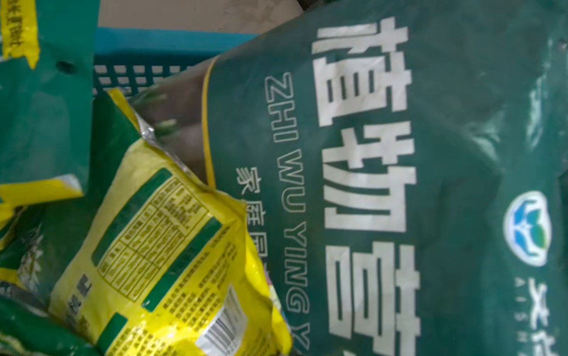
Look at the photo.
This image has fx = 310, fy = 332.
How far away does pixel (x=67, y=11) sit from the point where this was shot in cm? Just the number. -> 13.0
Estimate the camera's range to pixel (x=477, y=240). Report lengths in cm. Just the number. -> 8.7
Roughly how far is pixel (x=273, y=149) from pixel (x=67, y=11) in the actual scene in cm? Just the number. -> 9.9
Pixel (x=393, y=128) and pixel (x=273, y=149): which of them is farther from the lens? -> pixel (x=273, y=149)
